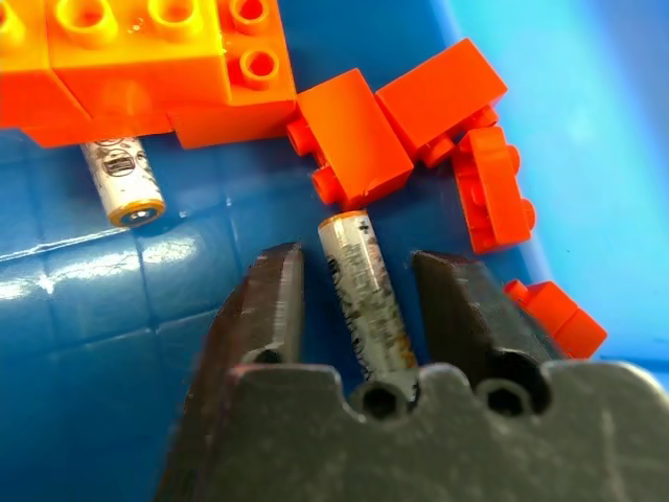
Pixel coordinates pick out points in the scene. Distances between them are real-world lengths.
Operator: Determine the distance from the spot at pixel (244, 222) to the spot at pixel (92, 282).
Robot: My estimate is 1.6 inches.
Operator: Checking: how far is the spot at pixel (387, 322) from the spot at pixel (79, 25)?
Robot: Straight line: 3.5 inches.
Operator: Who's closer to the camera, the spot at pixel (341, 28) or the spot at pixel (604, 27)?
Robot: The spot at pixel (341, 28), I think.
